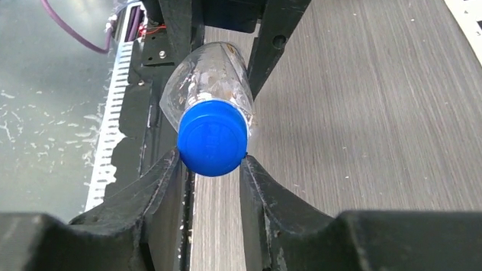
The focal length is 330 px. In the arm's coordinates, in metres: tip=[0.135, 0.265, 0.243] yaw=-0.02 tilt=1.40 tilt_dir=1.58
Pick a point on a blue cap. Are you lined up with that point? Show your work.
Blue cap: pixel (211, 142)
Where the gripper would land if lowered vertically: (210, 159)
Offset right in the image ≈ 0.002 m
Offset up in the image ≈ 0.003 m
Image right, in the arm's axes = (cos(yaw), sin(yaw)) = (cos(-0.02), sin(-0.02)) = (1.000, -0.020)
Image up, in the arm's axes = (-sin(yaw), cos(yaw)) = (0.020, 1.000)
Move = offset right · image right + offset up · image up = 0.002 · (1.000, -0.020) + 0.003 · (0.020, 1.000) = (0.002, 0.003) m
Target = tip + move = (0.135, 0.265) + (0.002, 0.003) = (0.137, 0.268) m
Length of the move = √(0.002² + 0.003²) = 0.004 m
Lined up (within 0.02 m)? 0.004 < 0.02, so yes
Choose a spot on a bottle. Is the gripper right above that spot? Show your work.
Bottle: pixel (207, 100)
Where the gripper would land if lowered vertically: (210, 159)
Offset right in the image ≈ 0.001 m
Offset up in the image ≈ 0.023 m
Image right, in the arm's axes = (cos(yaw), sin(yaw)) = (cos(-0.02), sin(-0.02)) = (1.000, -0.020)
Image up, in the arm's axes = (-sin(yaw), cos(yaw)) = (0.020, 1.000)
Move = offset right · image right + offset up · image up = 0.001 · (1.000, -0.020) + 0.023 · (0.020, 1.000) = (0.001, 0.023) m
Target = tip + move = (0.135, 0.265) + (0.001, 0.023) = (0.136, 0.288) m
Length of the move = √(0.001² + 0.023²) = 0.023 m
Lined up (within 0.02 m)? 0.023 ≥ 0.02, so no
